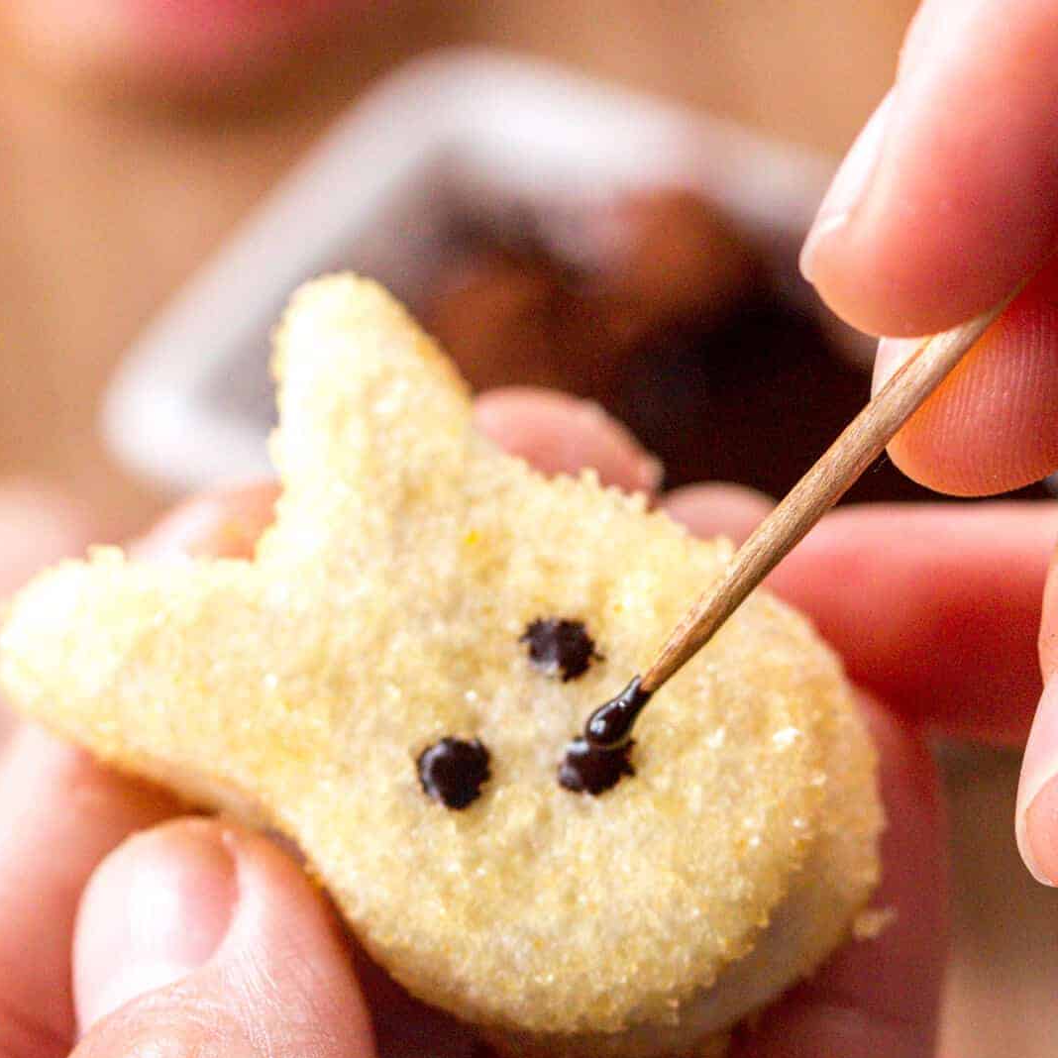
[request] For my lab report, what is the width of the sugar coated marshmallow at pixel x=481, y=714 in cm? Format: JSON
[reply] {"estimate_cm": 3.4}
[request] The length of the sugar coated marshmallow at pixel x=481, y=714 is what in cm? Format: JSON
[reply] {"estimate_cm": 5.7}
[request] Work out how far the sugar coated marshmallow at pixel x=481, y=714 is from the camera's viewpoint. In cm, please. Format: JSON
[reply] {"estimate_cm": 14.0}
[request] Can you tell how far the wooden toothpick at pixel x=791, y=520 is from the camera in cm? Format: JSON
[reply] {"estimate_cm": 12.4}
